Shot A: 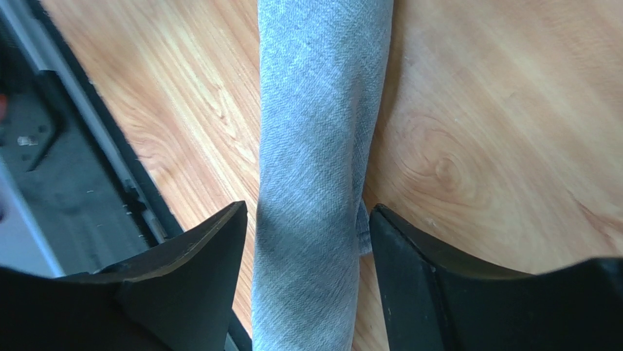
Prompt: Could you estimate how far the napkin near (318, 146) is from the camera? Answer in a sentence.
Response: I'd estimate 13.3 centimeters.

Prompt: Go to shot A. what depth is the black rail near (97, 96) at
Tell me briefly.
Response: Roughly 25.0 centimeters.

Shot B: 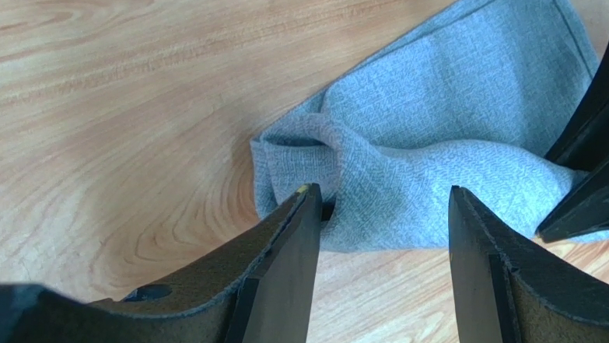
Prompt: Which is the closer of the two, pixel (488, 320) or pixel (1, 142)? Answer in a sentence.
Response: I'd say pixel (488, 320).

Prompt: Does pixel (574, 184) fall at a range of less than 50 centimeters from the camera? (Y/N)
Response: Y.

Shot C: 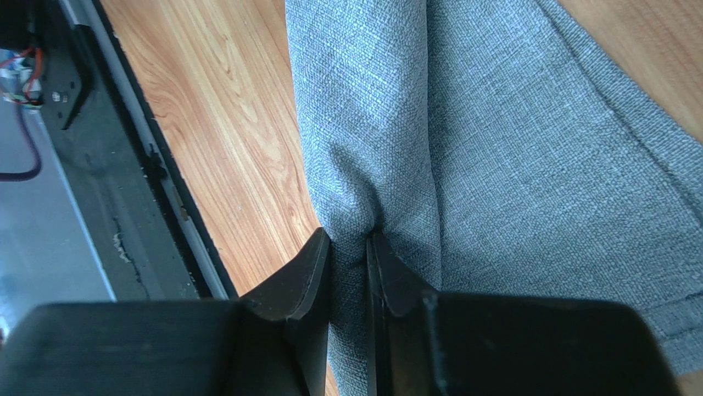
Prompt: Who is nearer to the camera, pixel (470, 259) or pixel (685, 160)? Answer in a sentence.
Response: I'd say pixel (685, 160).

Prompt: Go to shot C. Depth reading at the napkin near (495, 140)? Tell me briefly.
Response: Maybe 12.8 centimeters.

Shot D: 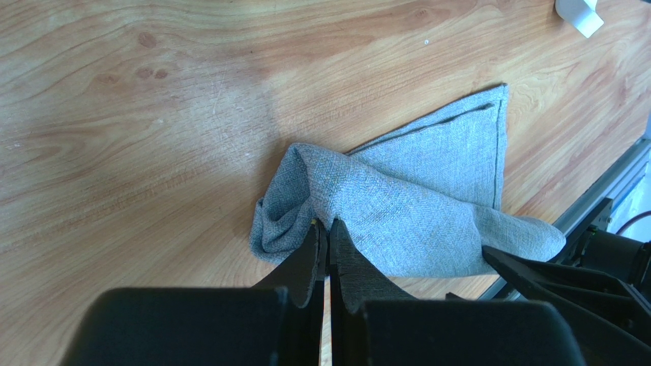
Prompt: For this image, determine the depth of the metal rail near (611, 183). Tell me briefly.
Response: Close to 49.8 centimeters.

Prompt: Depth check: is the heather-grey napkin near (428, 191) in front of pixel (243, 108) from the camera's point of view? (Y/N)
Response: N.

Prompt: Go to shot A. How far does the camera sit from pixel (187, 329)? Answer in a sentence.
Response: I'd estimate 8.2 centimeters.

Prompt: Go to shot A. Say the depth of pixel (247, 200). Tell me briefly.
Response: 19.7 centimeters.

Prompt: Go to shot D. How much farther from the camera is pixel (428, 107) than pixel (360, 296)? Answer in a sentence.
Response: It's 13.7 centimeters farther away.

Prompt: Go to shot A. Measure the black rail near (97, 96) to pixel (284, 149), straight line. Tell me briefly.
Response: Estimated: 20.3 centimeters.

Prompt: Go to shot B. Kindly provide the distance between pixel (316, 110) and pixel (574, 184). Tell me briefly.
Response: Approximately 12.4 centimeters.

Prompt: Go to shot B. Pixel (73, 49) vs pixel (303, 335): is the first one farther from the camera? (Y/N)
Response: Y.

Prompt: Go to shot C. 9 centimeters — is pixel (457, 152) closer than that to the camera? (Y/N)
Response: N.

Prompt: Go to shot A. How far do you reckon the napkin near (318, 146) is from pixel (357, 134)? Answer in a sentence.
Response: It's about 2.2 centimeters.

